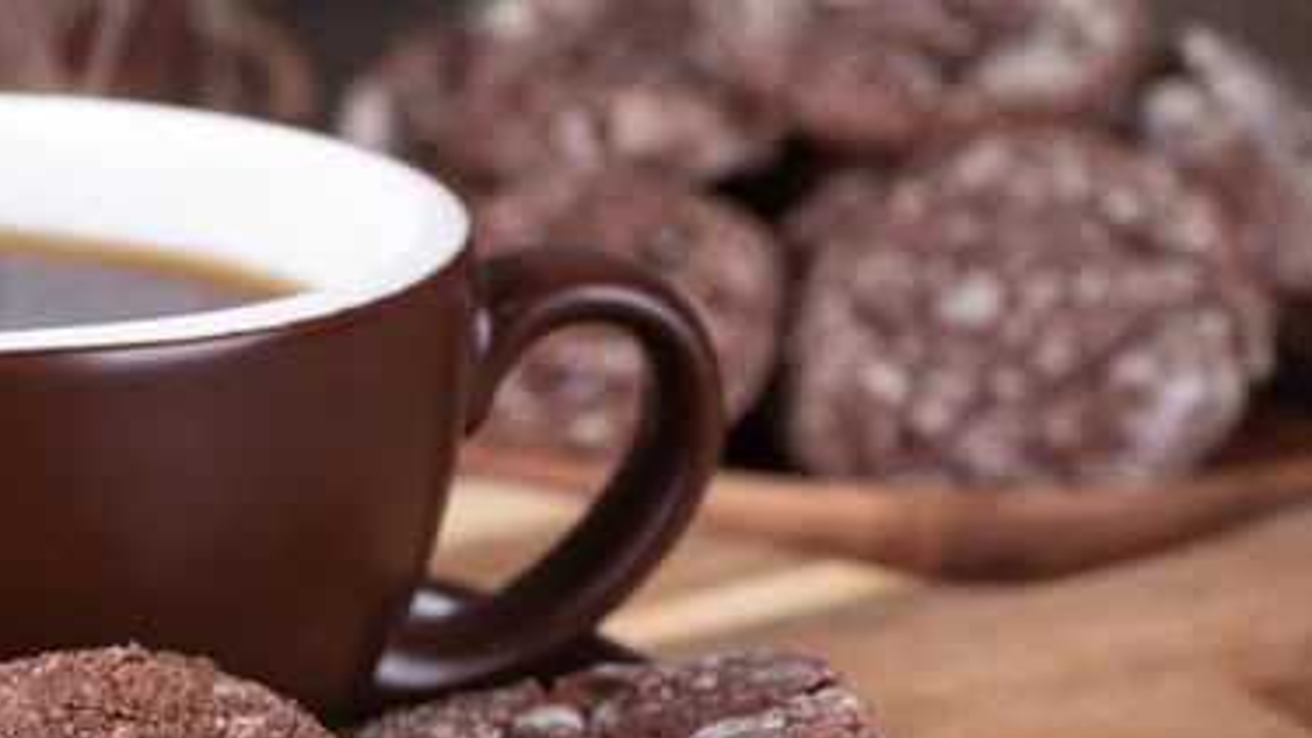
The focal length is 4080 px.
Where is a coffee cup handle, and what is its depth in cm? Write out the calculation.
Position in the image: (621, 501)
Edges: (495, 680), (645, 274)
Size in the image = √((645 - 495)² + (680 - 274)²) = 433 px
Physical size ≈ 4.2 cm
Distance = focal length × physical size / size in the image = 4080 × 4.2 / 433 = 39.6 cm
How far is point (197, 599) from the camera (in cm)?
35.3
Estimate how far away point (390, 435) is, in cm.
36.0
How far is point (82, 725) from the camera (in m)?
0.322
